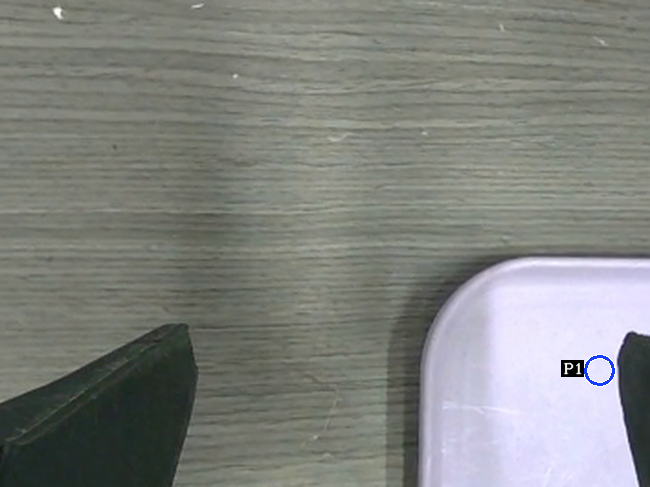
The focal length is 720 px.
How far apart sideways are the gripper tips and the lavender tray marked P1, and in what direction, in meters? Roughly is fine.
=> right by 0.06 m
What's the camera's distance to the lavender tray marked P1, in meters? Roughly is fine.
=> 0.23 m
